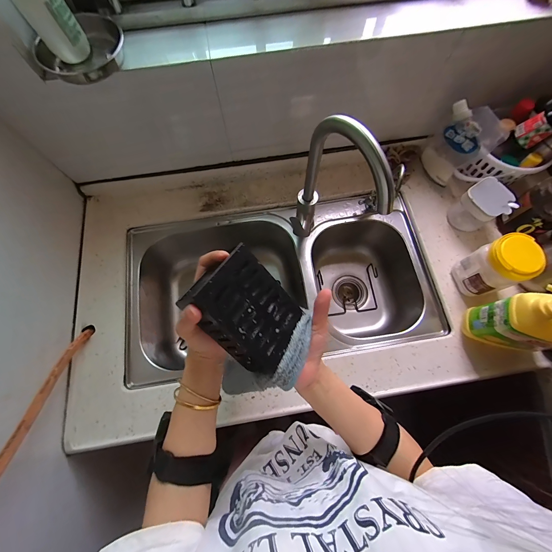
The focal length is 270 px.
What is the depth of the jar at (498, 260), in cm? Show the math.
Opposite edges: (453, 282), (543, 249)
Physical size ≈ 20.0 cm
Size in pixels = √((543 - 453)² + (282 - 249)²) = 96 px
Distance from the camera = focal length · physical size / size in pixels = 270 · 20.0 / 96 = 56.2 cm
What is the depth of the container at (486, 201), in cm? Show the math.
Opposite edges: (447, 220), (509, 190)
Physical size ≈ 16.3 cm
Size in pixels = √((509 - 447)² + (220 - 190)²) = 69 px
Distance from the camera = focal length · physical size / size in pixels = 270 · 16.3 / 69 = 63.8 cm
